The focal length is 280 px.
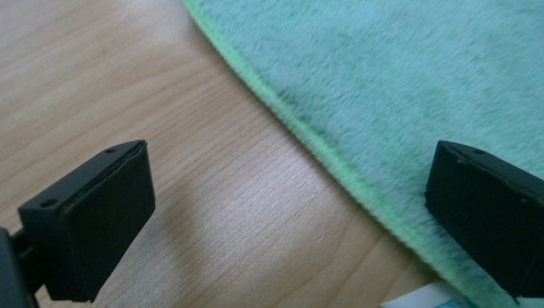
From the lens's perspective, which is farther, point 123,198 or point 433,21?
point 433,21

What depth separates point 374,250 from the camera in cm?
9.3

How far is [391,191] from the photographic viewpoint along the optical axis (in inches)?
3.94

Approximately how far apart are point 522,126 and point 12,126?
21.2 cm

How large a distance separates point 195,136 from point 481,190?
96mm

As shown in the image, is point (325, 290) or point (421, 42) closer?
point (325, 290)

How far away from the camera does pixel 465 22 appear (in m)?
0.129

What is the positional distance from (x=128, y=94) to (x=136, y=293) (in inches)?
3.24

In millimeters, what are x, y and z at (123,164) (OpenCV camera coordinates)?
(-38, 3, 71)

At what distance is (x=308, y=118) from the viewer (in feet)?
0.374

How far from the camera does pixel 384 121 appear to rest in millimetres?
111

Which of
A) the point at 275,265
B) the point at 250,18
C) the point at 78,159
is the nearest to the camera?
the point at 275,265

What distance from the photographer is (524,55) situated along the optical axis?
0.120m

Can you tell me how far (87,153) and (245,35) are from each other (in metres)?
0.088

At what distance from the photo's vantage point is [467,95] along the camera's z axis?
114 mm

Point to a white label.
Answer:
(417, 299)

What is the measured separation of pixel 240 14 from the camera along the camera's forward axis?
0.140m

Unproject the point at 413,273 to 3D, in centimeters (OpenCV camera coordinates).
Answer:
(4.6, 3.9, 8.9)
